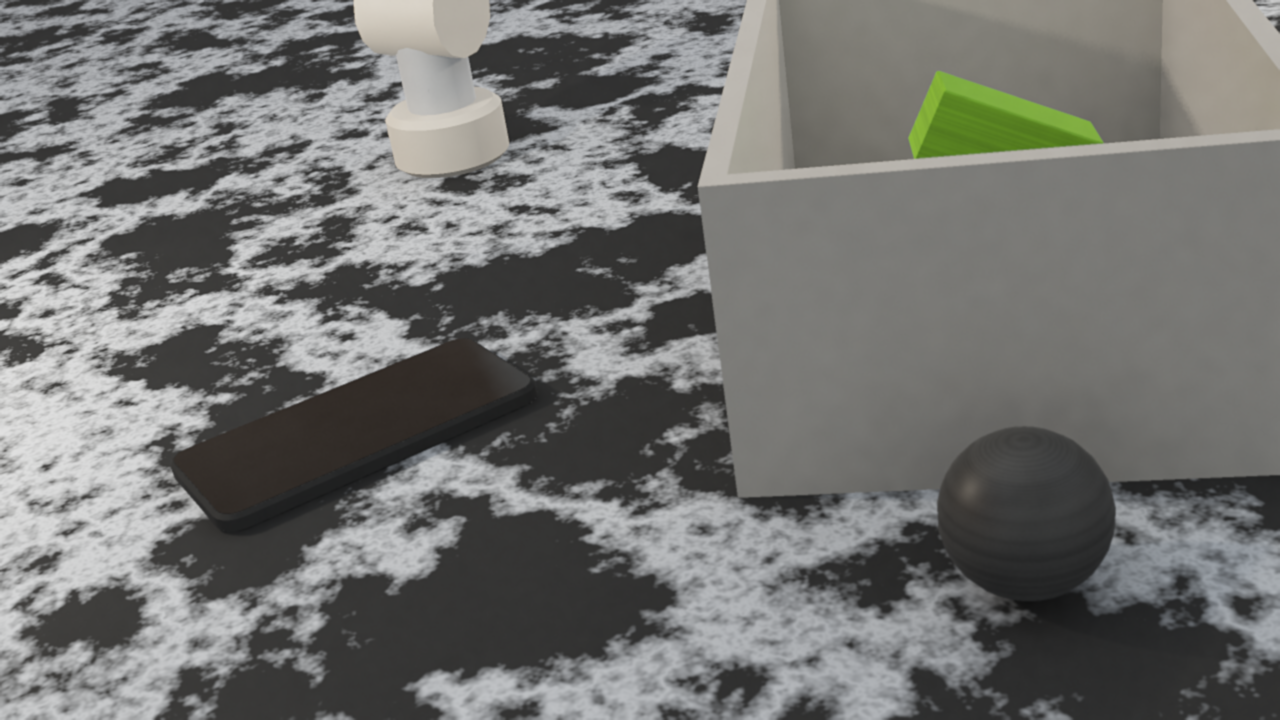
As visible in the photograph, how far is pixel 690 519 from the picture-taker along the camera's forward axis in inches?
20.96

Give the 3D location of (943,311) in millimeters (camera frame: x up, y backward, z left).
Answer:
(16, -495, -100)

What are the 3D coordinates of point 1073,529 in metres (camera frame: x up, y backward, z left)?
(-0.049, -0.437, -0.126)

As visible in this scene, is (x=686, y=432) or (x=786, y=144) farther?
(x=786, y=144)

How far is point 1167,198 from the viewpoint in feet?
1.530

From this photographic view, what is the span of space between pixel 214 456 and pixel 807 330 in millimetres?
253

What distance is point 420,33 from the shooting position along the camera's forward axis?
2.772ft

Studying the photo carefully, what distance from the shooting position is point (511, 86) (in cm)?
102.7

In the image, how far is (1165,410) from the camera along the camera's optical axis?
0.501 m

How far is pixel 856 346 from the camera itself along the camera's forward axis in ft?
1.658

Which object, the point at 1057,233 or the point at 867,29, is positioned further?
the point at 867,29

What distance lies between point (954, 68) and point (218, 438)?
397mm

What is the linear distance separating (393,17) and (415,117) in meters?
0.060

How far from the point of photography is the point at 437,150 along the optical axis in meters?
0.872

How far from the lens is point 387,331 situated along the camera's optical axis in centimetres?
70.6

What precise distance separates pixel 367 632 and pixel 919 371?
0.204m

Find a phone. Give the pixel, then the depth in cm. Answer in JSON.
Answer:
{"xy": [349, 433], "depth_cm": 60.6}

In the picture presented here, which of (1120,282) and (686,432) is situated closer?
(1120,282)
